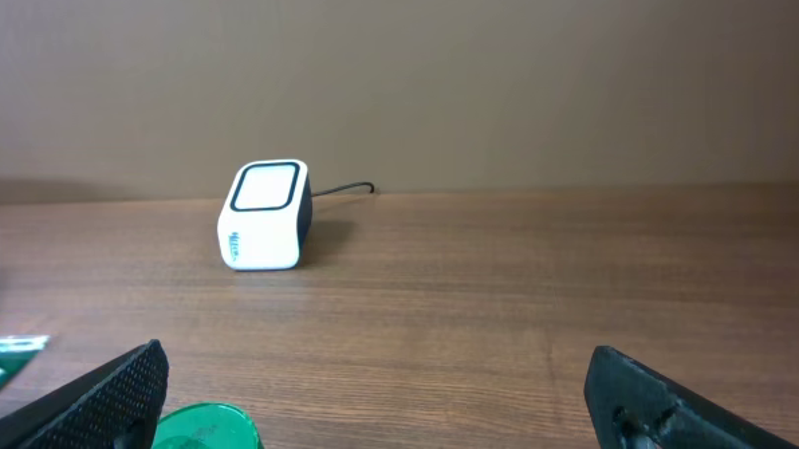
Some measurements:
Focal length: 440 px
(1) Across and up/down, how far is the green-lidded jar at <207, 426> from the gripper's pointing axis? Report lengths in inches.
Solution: 3.2 inches to the left, 4.4 inches down
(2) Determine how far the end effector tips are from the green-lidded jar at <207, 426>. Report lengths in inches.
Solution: 6.2 inches
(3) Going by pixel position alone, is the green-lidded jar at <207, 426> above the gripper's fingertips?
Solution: no
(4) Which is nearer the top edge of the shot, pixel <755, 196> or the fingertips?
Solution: pixel <755, 196>
